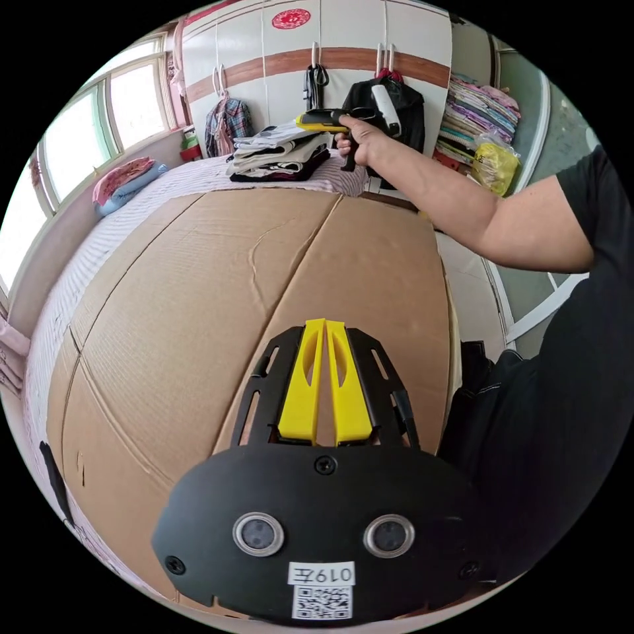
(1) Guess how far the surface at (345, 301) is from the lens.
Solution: 27.4 cm
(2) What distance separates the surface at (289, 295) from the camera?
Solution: 28.0 cm
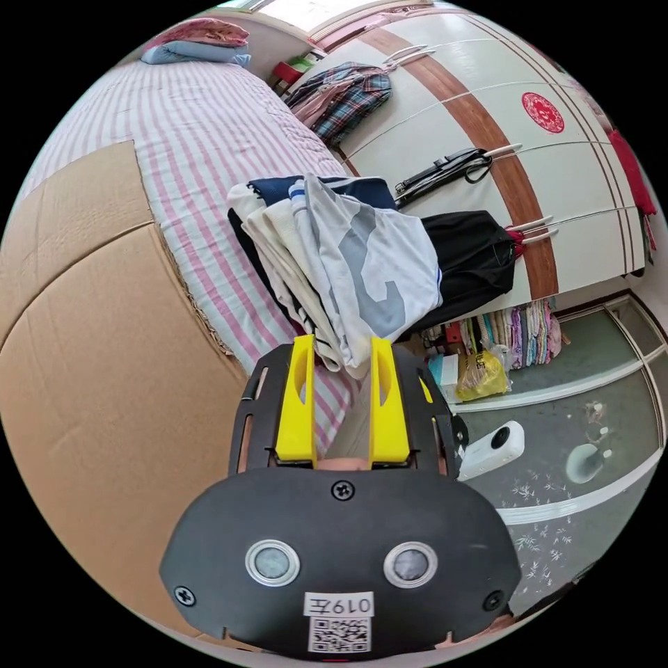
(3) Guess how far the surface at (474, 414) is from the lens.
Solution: 140.5 cm
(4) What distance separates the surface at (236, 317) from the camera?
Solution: 21.5 cm
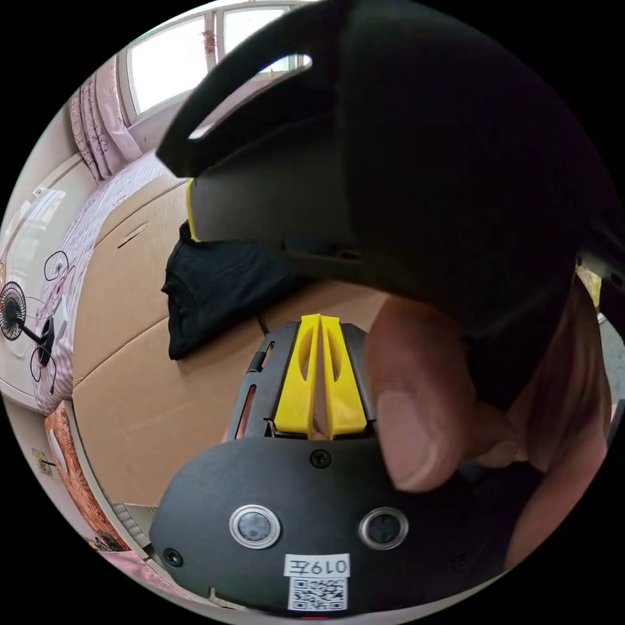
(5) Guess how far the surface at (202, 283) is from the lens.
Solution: 23.3 cm
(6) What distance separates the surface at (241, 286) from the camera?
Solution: 22.9 cm
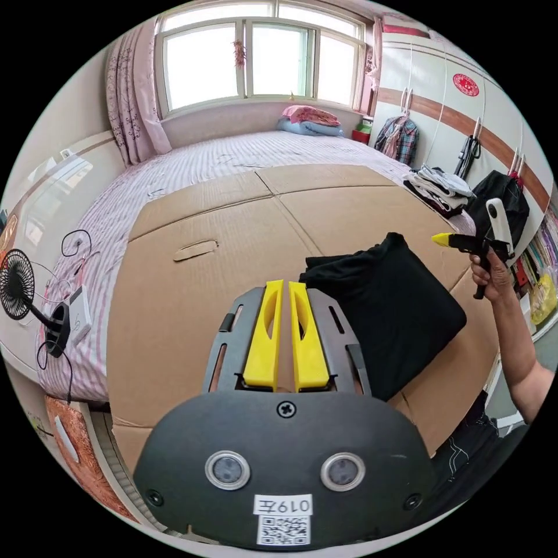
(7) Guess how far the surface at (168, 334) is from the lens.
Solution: 23.9 cm
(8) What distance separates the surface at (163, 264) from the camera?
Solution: 32.5 cm
